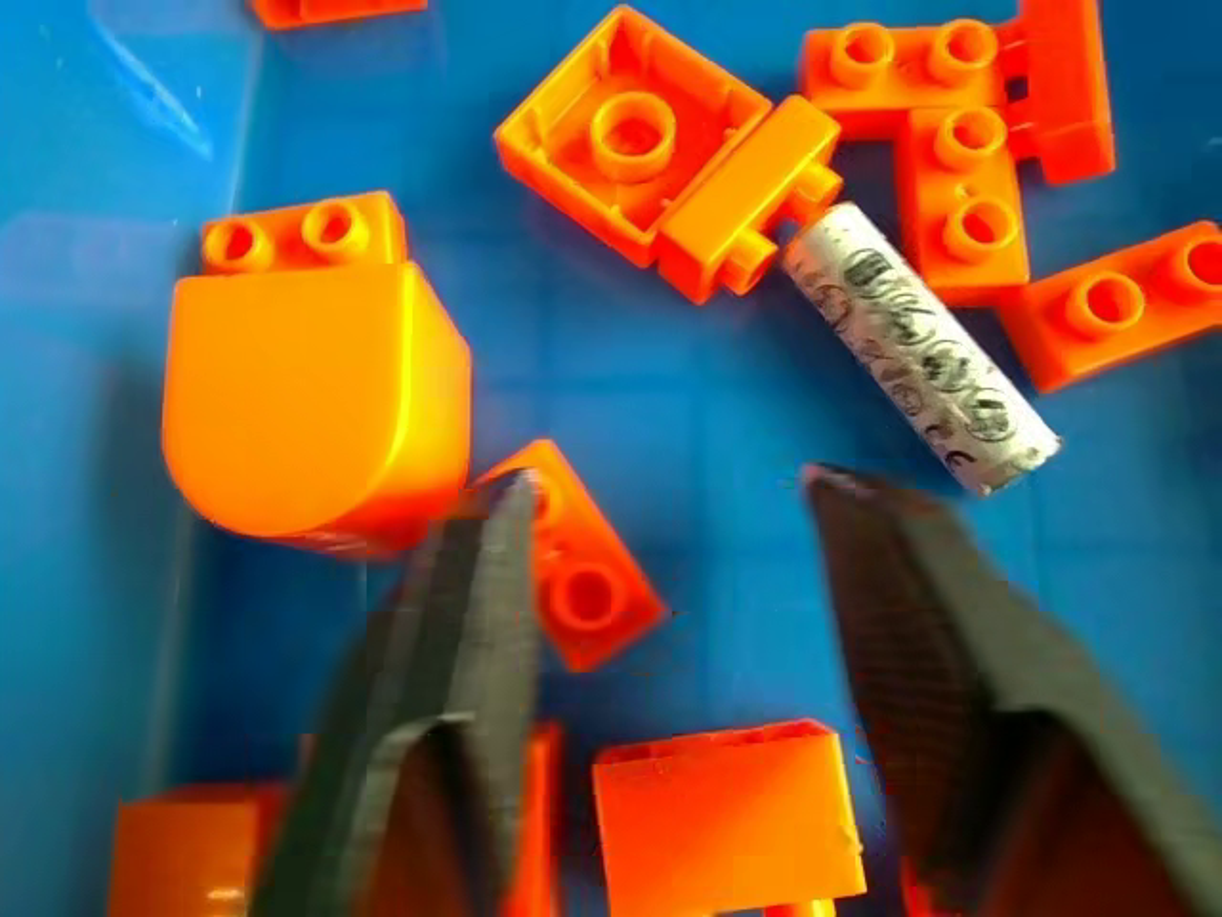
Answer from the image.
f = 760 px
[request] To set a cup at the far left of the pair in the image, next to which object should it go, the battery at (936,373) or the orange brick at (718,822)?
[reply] the orange brick
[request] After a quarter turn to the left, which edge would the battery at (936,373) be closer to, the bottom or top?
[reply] top
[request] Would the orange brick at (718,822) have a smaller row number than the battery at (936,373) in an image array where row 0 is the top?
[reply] no
